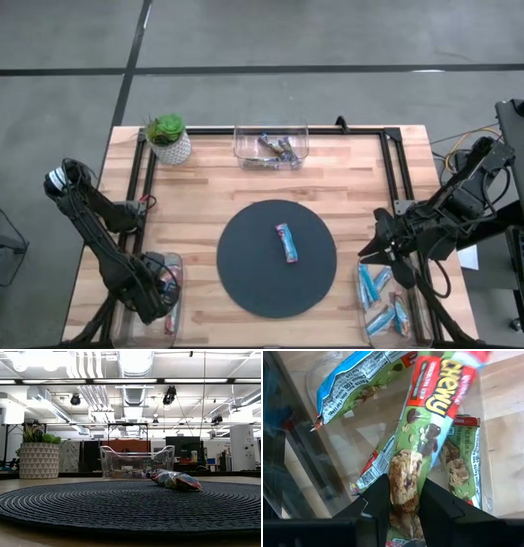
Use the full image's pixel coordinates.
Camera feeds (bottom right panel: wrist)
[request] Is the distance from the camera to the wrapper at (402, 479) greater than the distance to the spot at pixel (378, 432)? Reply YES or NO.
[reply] NO
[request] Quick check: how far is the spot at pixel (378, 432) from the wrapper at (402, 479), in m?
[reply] about 0.094 meters
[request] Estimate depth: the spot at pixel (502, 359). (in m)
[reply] about 0.140 meters
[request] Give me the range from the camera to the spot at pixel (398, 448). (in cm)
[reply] about 8.8 centimeters
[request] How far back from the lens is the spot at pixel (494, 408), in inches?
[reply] about 6.2 inches
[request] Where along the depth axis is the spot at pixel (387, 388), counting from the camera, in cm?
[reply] about 15.2 centimeters
